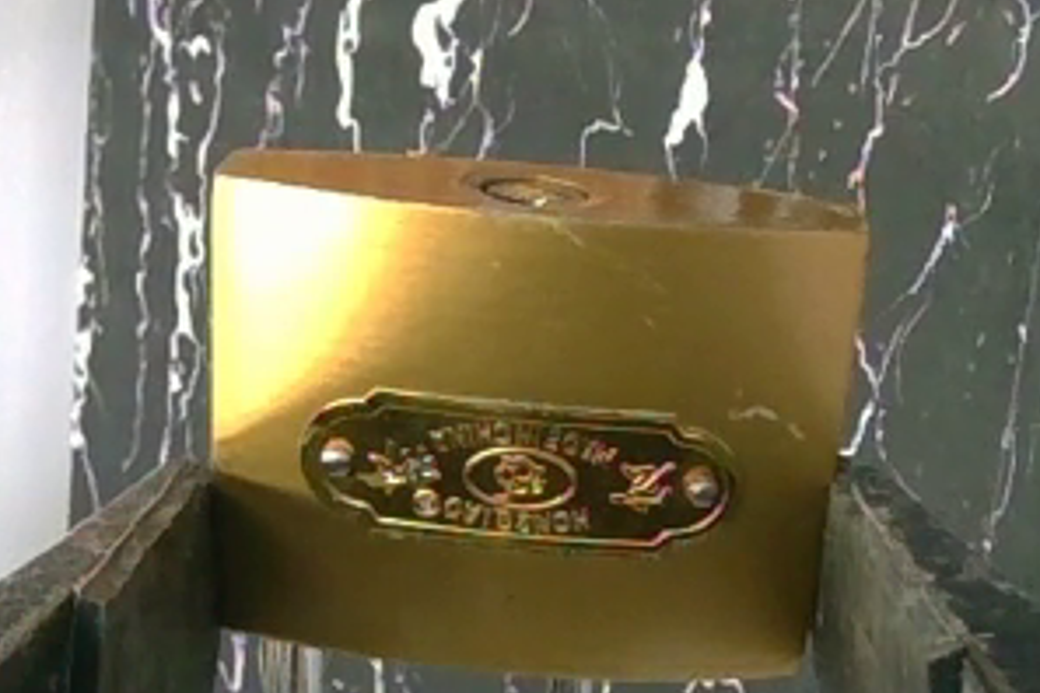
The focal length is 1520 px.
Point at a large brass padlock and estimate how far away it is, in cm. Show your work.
Position in the image: (530, 369)
Endpoints: (210, 387), (837, 449)
Size in the image = √((837 - 210)² + (449 - 387)²) = 630 px
Real size ≈ 5.5 cm
Distance from the camera = focal length · real size / size in the image = 1520 · 5.5 / 630 = 13.3 cm
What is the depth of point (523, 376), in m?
0.129
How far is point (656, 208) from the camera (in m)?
0.135
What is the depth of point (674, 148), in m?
0.485
